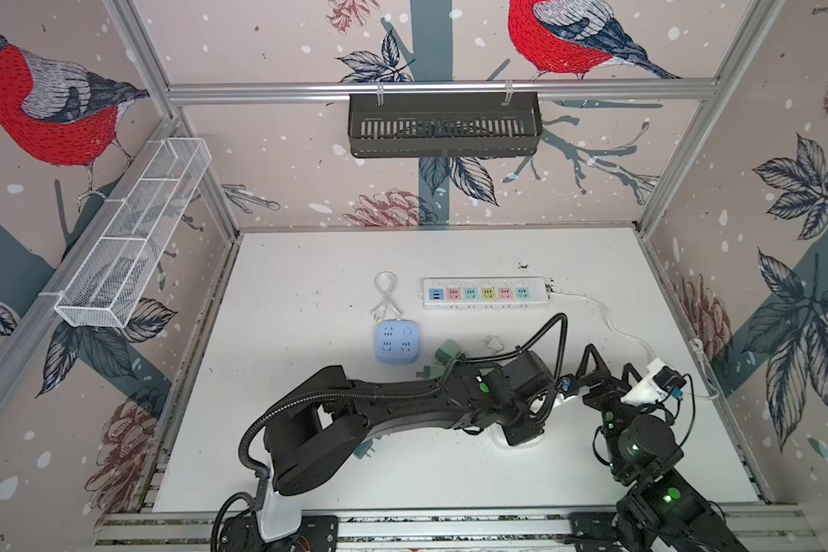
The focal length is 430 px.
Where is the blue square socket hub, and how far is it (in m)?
(397, 340), 0.982 m
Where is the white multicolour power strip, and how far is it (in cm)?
(438, 292), 105.4 cm
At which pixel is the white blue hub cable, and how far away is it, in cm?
(385, 281), 111.3 cm
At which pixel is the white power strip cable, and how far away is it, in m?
(619, 333), 1.010 m
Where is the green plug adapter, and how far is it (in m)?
(450, 349), 0.984 m
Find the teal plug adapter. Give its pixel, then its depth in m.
(360, 452), 0.828 m
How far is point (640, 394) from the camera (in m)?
0.69
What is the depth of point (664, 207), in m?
1.19
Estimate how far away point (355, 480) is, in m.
0.83
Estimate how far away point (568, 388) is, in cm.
70.7
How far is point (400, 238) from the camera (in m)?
1.27
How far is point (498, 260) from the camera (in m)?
1.16
